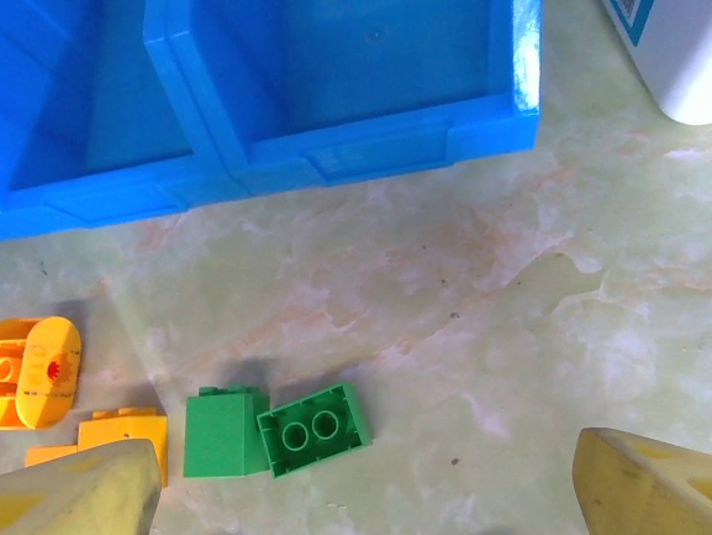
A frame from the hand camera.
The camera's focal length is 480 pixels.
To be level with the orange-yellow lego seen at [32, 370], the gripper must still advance 14.4cm.
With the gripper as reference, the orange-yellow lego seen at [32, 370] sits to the left.
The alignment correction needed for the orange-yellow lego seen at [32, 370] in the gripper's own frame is 17.9cm to the left and 8.7cm down.
